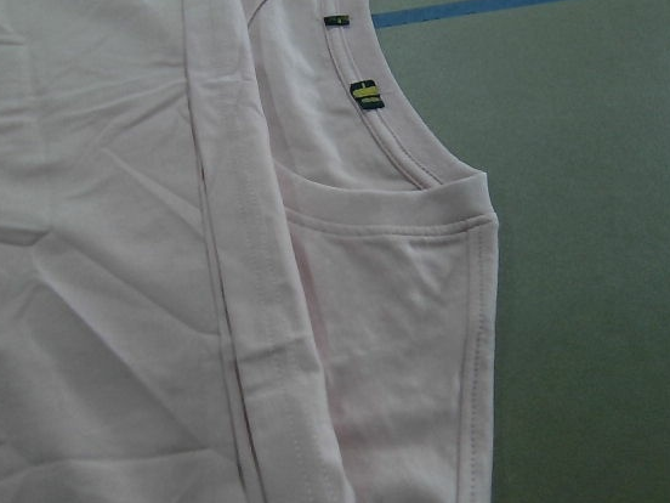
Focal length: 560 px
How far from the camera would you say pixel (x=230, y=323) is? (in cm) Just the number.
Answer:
20.3
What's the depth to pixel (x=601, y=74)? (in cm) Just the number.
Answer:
26.8
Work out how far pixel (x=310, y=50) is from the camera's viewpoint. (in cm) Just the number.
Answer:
27.0
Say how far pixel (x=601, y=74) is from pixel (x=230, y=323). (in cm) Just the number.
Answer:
20.7
